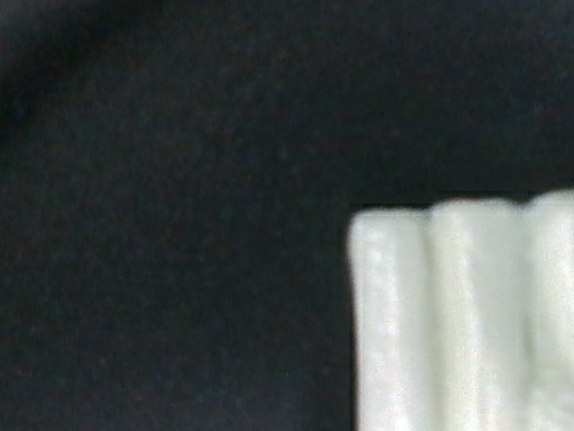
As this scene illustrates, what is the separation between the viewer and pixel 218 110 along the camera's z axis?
0.11 metres

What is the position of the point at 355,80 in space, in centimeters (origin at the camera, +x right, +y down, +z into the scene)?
(0.8, -1.5, 11.1)

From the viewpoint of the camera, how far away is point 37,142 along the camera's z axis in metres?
0.11

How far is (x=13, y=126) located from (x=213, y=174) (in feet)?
0.08

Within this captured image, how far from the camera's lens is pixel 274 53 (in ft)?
0.37

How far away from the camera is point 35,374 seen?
0.371 feet

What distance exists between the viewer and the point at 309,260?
0.363ft

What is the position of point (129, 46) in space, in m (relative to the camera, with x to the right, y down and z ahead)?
(-0.018, -0.019, 0.113)

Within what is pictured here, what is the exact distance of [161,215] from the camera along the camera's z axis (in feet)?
0.37

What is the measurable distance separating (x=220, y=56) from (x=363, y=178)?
0.070 ft

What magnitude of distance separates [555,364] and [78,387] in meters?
0.05

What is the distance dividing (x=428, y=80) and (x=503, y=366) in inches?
1.34

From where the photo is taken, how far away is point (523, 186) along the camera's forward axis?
109mm

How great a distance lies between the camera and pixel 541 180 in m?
0.11

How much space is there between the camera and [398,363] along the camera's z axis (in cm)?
9.9

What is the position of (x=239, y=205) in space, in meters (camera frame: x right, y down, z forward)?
(-0.005, -0.001, 0.112)

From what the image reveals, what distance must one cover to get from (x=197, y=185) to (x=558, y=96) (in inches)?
1.66
